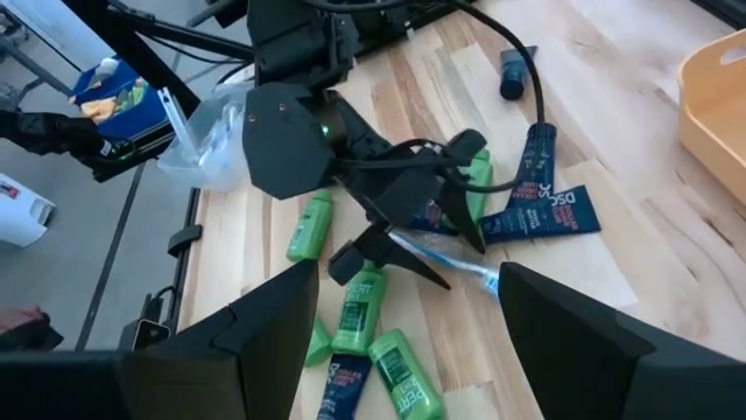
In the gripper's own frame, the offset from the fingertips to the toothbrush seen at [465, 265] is 8cm to the right, 12cm down and 23cm forward.
